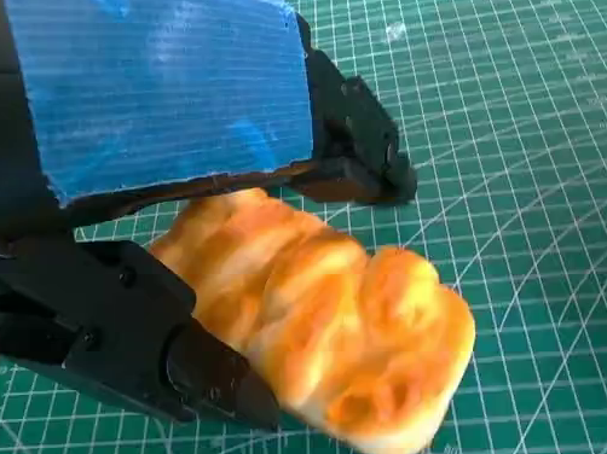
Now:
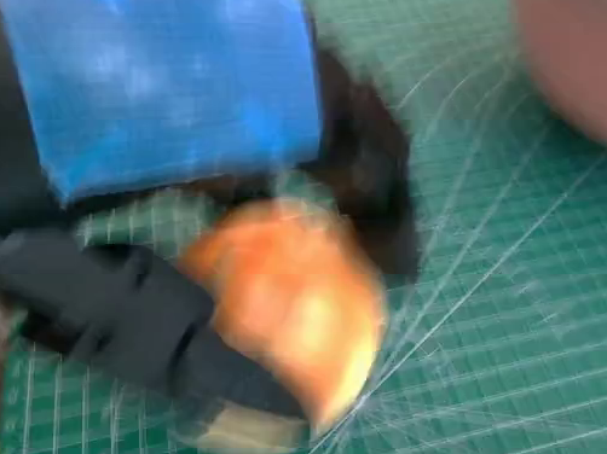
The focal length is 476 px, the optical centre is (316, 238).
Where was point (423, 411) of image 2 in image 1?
out of view
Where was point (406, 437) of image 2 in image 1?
out of view
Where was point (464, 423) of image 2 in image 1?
out of view
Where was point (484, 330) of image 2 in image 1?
out of view
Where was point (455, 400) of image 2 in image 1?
out of view
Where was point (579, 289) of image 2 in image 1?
out of view
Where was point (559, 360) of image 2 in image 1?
out of view
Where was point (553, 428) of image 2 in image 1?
out of view
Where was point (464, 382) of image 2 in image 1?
out of view
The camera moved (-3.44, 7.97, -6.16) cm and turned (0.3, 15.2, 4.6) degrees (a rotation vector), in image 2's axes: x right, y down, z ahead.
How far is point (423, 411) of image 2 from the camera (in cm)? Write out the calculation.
Same point in image 1: out of view, so can't triangulate
Estimated depth ≈ 16.3 cm
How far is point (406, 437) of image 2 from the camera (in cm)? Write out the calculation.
Same point in image 1: out of view, so can't triangulate
Estimated depth ≈ 15.8 cm
